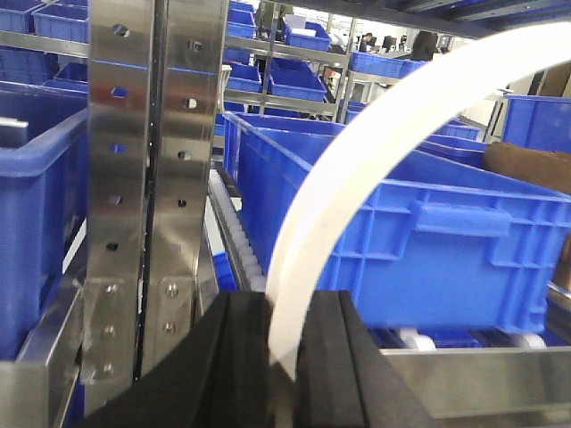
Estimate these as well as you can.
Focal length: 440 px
**Question:** How far does the perforated steel post located at (x=153, y=178) lie from the point of view of this shot? Report lengths in cm. Tell me briefly.
**Answer:** 42.3 cm, roughly.

**Question:** How far does the blue bin located at (x=427, y=232) lie from the point of view of this shot? Report lengths in cm. Tell me briefly.
**Answer:** 44.3 cm, roughly.

**Question:** How far does the smooth flat white curved strap located at (x=357, y=169) lie from the point of view of this shot? Report lengths in cm. Tell me briefly.
**Answer:** 9.3 cm, roughly.

**Question:** How far does the surface at (x=203, y=227) lie from the point of view of this shot? Report lengths in cm. Tell me briefly.
**Answer:** 45.2 cm, roughly.

